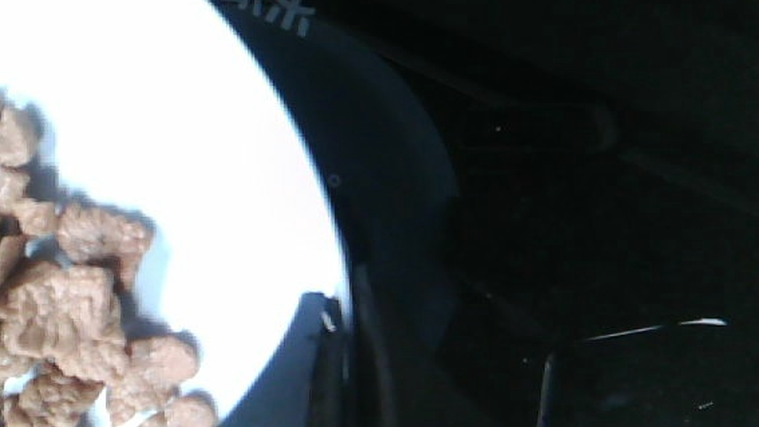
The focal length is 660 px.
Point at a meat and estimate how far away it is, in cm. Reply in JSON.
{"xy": [95, 236], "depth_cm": 14.7}
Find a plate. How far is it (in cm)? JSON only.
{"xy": [46, 7], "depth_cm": 14.1}
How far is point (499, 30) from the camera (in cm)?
17.2
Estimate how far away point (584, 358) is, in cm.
16.9
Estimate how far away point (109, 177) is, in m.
0.148
